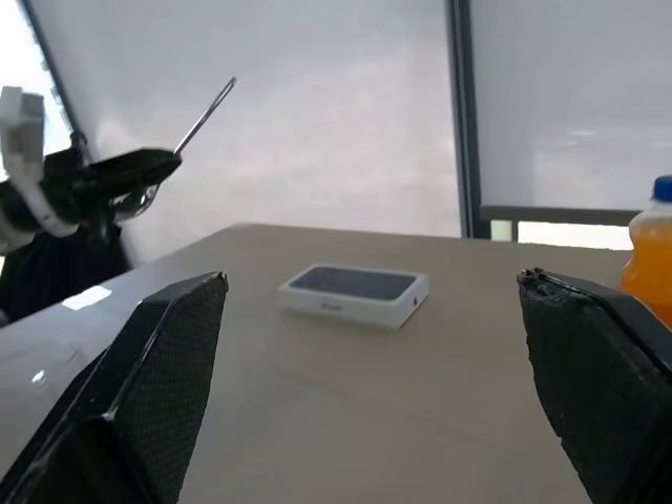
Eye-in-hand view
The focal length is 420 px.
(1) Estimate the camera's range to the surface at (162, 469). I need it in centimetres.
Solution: 6.5 cm
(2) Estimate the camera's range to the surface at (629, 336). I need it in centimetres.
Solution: 6.5 cm
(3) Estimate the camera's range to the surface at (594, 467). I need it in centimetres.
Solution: 7.0 cm
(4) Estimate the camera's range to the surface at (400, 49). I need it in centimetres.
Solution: 83.5 cm
